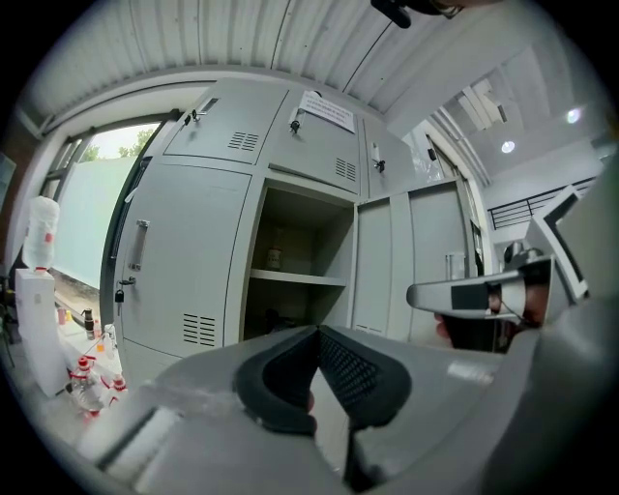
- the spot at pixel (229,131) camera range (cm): 29.4
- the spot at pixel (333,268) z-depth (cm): 49.5
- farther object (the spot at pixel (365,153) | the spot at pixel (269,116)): spot at pixel (365,153)
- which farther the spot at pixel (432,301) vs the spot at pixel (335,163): spot at pixel (335,163)
